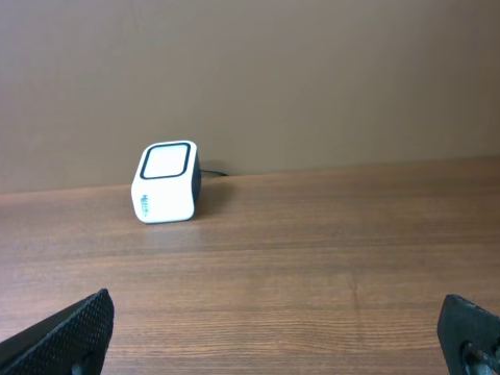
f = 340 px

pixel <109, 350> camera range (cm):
31.9
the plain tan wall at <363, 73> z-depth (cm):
54.2
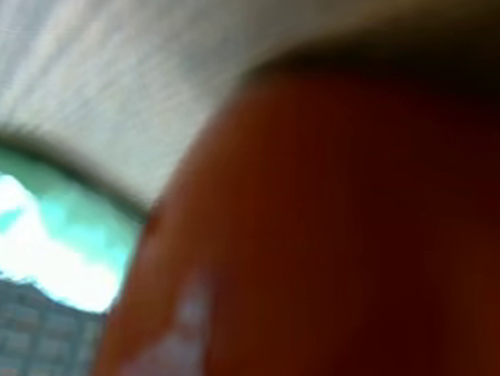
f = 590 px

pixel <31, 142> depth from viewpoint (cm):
14.7
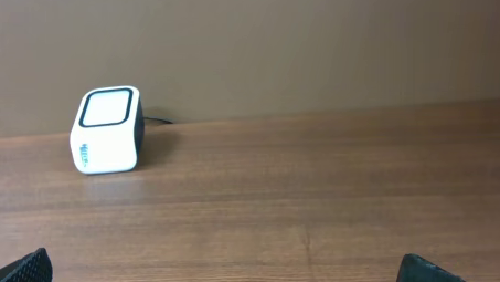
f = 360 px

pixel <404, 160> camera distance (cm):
47.9
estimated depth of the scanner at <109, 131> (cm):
47.5
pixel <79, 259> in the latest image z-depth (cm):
34.7
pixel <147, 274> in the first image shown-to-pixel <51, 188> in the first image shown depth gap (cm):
28.7
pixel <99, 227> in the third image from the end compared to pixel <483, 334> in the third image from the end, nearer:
pixel <483, 334> in the third image from the end
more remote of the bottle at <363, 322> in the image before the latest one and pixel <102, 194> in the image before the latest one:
pixel <102, 194> in the image before the latest one
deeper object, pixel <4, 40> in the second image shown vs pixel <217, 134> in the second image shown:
pixel <4, 40> in the second image shown
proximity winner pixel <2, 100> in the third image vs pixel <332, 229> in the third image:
pixel <332, 229> in the third image
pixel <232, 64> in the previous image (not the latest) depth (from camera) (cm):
7.0
